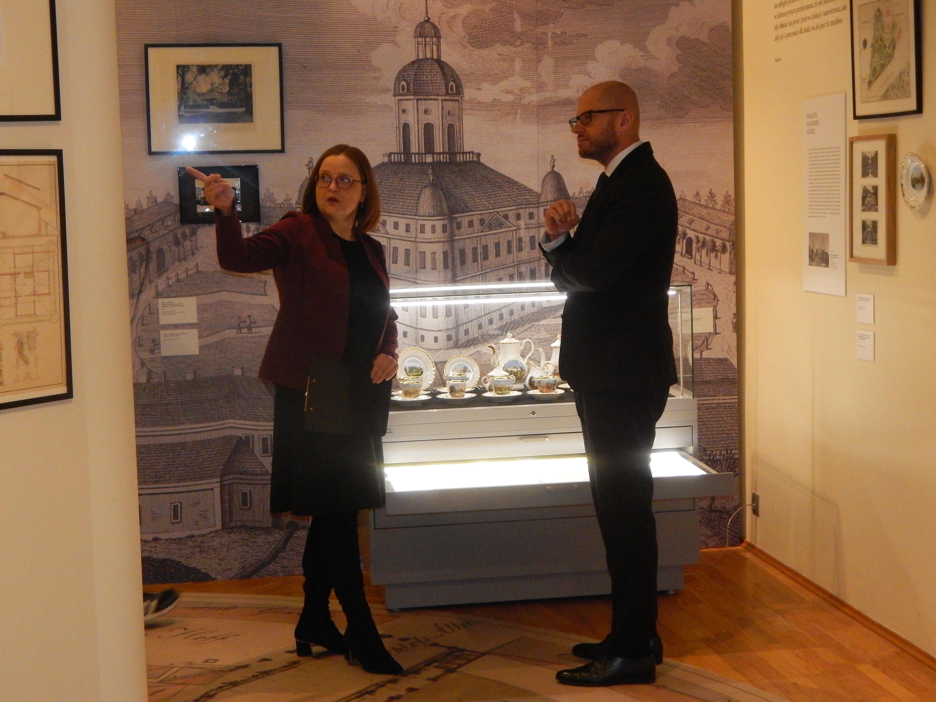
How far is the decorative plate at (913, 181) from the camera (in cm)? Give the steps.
Opposite edges: (915, 153), (915, 209)
True size ≈ 17.1 cm
Apparent size = 209 − 153 = 56 px
Focal length ≈ 1650 px
Distance from the camera = focal length × true size / apparent size = 1650 × 17.1 / 56 = 503.8 cm
